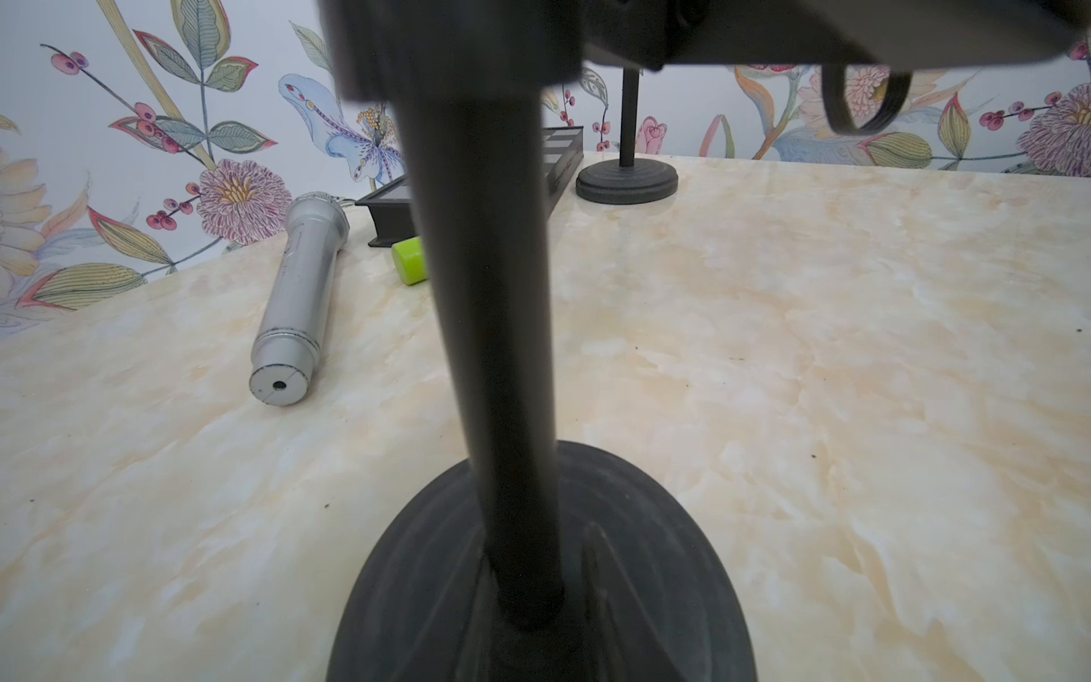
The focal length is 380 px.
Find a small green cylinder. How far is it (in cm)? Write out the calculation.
Location: (409, 260)
Endpoints: (405, 240), (414, 284)
Size in pixels = √((414 − 405)² + (284 − 240)²) = 45 px
Actual size ≈ 3.2 cm
Depth = focal length × actual size / size in pixels = 380 × 3.2 / 45 = 27.0 cm
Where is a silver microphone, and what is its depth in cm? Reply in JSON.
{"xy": [295, 295], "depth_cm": 23.5}
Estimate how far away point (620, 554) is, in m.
0.102
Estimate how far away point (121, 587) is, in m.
0.136
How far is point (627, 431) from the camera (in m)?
0.171
